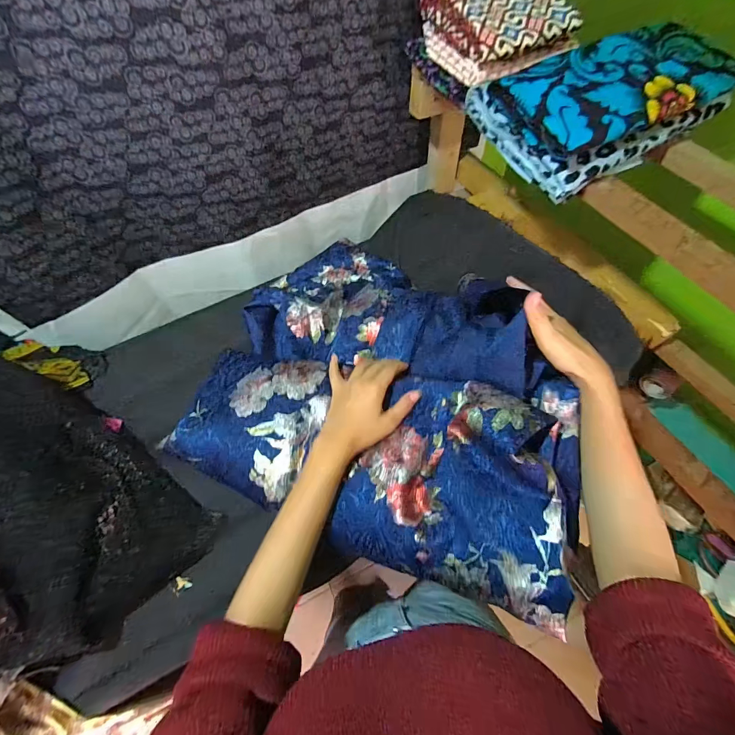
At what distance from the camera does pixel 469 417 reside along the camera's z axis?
0.379 m

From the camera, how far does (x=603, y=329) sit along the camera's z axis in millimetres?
586

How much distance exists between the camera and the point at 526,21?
48.7cm

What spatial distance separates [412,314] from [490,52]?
34.7 cm

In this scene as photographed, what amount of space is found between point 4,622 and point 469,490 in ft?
1.582

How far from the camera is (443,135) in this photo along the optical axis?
2.414ft

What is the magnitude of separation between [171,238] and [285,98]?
13.18 inches

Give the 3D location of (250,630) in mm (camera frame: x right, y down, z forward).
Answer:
(-111, 248, 344)

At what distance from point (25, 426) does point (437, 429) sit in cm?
50.5

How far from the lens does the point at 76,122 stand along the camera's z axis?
52.6cm

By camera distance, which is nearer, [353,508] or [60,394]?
[353,508]

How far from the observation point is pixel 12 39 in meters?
0.440

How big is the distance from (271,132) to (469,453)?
639 millimetres

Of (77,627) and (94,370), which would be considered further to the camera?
(94,370)

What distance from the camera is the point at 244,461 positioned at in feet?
1.462

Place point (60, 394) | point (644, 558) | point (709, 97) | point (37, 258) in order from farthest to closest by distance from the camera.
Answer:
point (37, 258) → point (60, 394) → point (709, 97) → point (644, 558)

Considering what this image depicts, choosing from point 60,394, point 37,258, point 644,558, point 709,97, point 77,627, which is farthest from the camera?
point 37,258

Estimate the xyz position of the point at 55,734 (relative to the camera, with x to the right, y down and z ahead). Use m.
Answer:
(-0.319, 0.376, 0.372)

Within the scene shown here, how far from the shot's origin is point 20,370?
532mm

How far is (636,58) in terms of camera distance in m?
0.446

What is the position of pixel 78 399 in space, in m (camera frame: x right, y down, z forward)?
(-0.429, 0.048, 0.540)

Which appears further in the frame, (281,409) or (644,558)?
(281,409)

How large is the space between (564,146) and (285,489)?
50.5 centimetres
